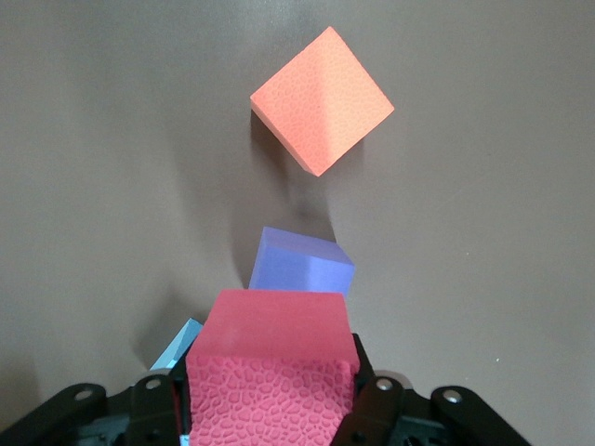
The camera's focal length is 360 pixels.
How far is the red cube at pixel (271, 372) from where the picture was taken? Reply in plain English.
Answer: The red cube at pixel (271, 372) sits about 11.6 cm away.
does the spot at (471, 400) exceed 6 cm in distance from the camera
Answer: Yes
Between the purple cube at pixel (298, 263) and the spot at (45, 415), what's closest to the camera? Reply in plain English.
Answer: The spot at (45, 415) is in front.
Guess how far the spot at (173, 153) is from the lens. Reply in plain English.
Answer: Maybe 26.0 cm.
